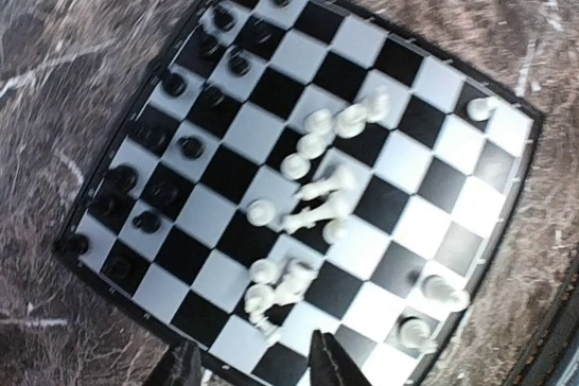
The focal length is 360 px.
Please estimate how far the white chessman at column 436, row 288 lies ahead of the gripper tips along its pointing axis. Approx. 9.0 cm.
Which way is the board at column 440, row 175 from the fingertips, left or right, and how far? 12.5 cm to the right or so.
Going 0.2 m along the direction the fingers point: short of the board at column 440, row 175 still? no
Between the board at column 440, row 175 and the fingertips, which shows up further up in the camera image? The board at column 440, row 175 is further up in the camera image.
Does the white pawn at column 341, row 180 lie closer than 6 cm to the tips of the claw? no
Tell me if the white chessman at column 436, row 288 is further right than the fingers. yes
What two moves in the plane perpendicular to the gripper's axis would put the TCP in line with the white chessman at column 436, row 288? Move the gripper 12.0 cm to the right and 7.3 cm down.
